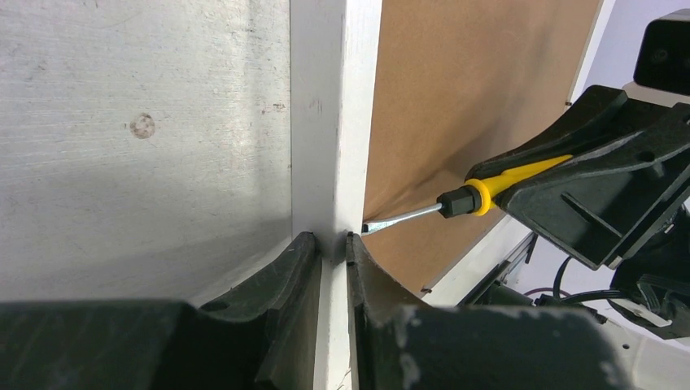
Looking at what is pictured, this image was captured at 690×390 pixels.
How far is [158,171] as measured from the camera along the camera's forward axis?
103 millimetres

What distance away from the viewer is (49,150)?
82mm

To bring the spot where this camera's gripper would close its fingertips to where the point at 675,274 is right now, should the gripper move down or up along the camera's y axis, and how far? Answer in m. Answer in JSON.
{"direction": "down", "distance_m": 0.040}

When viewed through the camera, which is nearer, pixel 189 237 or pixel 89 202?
pixel 89 202

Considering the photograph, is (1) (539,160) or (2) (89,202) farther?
(1) (539,160)

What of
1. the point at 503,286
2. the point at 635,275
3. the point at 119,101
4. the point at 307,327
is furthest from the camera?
the point at 503,286

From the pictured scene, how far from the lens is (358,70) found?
12.0 centimetres

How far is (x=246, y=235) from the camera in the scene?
0.453 ft

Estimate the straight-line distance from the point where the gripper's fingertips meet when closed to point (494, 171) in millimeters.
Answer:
105

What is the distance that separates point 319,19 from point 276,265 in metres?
0.080

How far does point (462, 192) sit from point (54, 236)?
0.170 m

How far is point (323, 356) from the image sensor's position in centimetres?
17.2

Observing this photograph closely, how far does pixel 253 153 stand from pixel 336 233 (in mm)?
45

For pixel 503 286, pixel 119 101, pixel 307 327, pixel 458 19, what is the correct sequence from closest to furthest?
pixel 119 101
pixel 307 327
pixel 458 19
pixel 503 286

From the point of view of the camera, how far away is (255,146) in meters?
0.127

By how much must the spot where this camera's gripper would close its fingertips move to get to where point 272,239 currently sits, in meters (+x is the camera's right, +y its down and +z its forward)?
(-0.025, 0.000, 0.001)

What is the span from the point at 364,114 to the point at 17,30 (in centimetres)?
9.5

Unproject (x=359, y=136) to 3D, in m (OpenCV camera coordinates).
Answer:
(0.006, -0.024, 0.132)

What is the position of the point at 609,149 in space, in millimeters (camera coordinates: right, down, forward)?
(144, -27, 188)

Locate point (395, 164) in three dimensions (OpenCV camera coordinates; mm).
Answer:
(27, -18, 183)

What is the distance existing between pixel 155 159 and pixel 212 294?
5.9 cm

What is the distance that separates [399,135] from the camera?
177 mm

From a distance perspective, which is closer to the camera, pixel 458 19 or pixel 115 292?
pixel 115 292

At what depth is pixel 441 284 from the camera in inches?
13.53

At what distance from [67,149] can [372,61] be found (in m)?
0.094

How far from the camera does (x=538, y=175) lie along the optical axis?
0.180 m

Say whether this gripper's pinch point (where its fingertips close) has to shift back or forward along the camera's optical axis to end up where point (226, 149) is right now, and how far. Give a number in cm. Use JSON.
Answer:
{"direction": "back", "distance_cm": 3.1}
